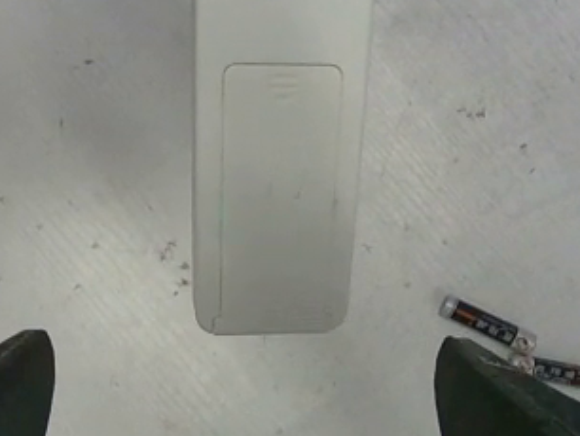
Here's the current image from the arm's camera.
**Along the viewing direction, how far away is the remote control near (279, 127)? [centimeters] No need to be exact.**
15 centimeters.

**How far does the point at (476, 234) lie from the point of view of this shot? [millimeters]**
336 millimeters.

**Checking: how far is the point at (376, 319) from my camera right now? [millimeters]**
338 millimeters.

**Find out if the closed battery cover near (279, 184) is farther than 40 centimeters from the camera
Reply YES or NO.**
NO.

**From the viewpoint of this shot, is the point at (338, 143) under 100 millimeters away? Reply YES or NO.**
NO.

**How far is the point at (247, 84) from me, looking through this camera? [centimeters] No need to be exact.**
15 centimeters.

